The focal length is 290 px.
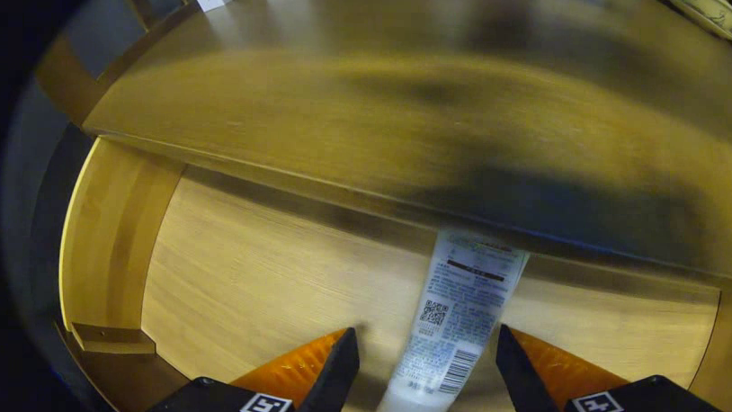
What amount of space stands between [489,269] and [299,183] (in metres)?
0.102

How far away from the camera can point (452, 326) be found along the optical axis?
0.124 meters

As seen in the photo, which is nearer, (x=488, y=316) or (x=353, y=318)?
(x=488, y=316)

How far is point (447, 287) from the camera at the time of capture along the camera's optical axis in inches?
5.22

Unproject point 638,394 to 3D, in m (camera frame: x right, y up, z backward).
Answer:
(0.074, -0.064, -0.038)

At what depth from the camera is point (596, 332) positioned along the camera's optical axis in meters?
0.120

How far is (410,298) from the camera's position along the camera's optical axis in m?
0.160

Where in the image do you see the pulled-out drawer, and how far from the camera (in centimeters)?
(254, 278), 18.9 centimeters

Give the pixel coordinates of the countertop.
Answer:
[434, 90]

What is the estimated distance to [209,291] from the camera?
0.641 feet

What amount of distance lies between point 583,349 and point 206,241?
0.278 meters

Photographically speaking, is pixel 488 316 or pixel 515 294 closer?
pixel 488 316

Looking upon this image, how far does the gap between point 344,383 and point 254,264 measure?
0.112 metres

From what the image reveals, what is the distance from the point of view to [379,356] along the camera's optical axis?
153 millimetres

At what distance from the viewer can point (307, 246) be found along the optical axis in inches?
7.34

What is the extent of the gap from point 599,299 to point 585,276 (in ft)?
0.065

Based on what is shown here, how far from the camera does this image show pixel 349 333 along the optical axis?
5.48 inches

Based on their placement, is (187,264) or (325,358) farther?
(187,264)

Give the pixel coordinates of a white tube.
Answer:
(448, 332)

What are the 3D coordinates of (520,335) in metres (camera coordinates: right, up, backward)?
(0.071, -0.073, -0.115)

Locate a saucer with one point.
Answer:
[697,18]
